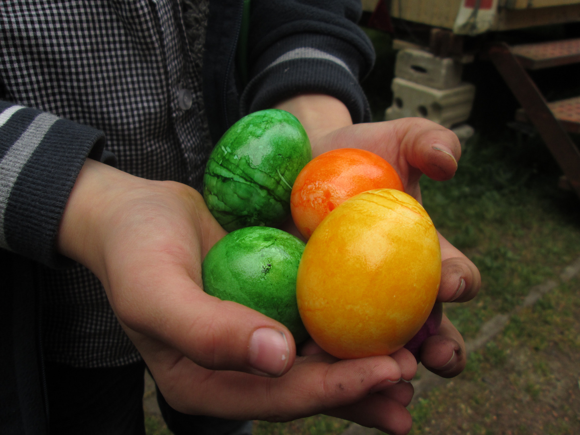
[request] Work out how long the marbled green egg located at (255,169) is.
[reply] approximately 5.3 centimeters
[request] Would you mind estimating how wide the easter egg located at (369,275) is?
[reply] approximately 4.6 centimeters
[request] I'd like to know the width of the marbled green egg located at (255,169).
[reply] approximately 3.5 centimeters
